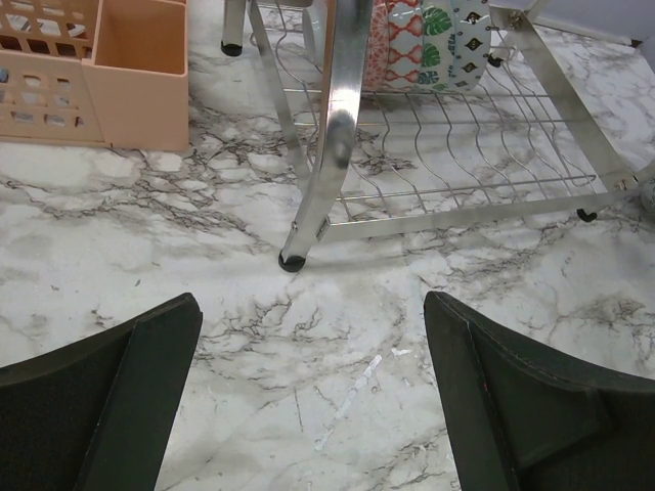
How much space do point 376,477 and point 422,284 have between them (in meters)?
0.169

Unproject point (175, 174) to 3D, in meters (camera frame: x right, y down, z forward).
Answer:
(-0.139, -0.068, 0.357)

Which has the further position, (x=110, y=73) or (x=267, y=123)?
(x=267, y=123)

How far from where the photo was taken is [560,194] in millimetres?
497

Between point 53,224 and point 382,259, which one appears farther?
point 382,259

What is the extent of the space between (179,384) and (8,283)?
0.780 feet

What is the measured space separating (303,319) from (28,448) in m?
0.271

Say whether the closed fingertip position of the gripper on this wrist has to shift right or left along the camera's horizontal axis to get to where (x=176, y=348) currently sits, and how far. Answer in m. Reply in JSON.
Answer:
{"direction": "left", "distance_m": 0.042}

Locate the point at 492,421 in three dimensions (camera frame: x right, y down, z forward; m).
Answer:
(0.037, 0.039, 0.090)

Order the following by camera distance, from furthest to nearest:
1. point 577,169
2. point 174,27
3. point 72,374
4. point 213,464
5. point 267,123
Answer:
point 577,169 → point 267,123 → point 174,27 → point 213,464 → point 72,374

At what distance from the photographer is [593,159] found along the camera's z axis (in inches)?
18.15

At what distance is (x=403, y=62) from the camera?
1.184ft

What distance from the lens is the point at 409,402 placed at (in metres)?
0.328

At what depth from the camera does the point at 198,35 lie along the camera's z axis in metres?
0.438

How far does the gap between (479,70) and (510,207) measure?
141 mm

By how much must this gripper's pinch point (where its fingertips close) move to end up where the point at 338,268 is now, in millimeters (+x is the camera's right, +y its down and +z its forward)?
(14, -3, 214)

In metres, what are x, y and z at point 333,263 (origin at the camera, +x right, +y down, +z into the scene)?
(0.002, 0.011, 0.363)

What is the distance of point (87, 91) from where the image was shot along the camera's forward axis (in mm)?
294

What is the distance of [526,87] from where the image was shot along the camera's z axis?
58.1 cm

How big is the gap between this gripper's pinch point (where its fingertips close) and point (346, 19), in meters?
0.132

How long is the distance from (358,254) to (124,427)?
0.294 metres

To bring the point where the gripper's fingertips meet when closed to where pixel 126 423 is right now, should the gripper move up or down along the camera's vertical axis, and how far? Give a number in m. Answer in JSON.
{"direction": "down", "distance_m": 0.023}

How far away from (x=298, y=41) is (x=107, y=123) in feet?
0.846

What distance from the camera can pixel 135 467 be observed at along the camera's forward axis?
9.9cm

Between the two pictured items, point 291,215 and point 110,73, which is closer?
point 110,73

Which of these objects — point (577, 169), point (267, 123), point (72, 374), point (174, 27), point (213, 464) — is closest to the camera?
point (72, 374)

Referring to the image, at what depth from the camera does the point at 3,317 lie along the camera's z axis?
272 millimetres
